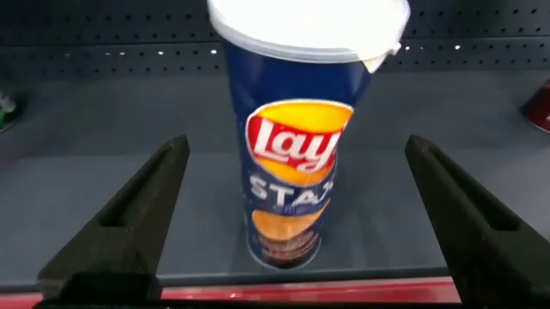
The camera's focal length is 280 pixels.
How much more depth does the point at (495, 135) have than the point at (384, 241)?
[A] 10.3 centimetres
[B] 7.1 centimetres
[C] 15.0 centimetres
A

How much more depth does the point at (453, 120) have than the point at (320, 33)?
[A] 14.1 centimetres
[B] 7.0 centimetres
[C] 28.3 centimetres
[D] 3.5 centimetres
C

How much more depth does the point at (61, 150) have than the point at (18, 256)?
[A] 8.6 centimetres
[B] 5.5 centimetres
A

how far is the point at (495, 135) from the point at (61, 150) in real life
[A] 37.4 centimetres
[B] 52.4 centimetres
B

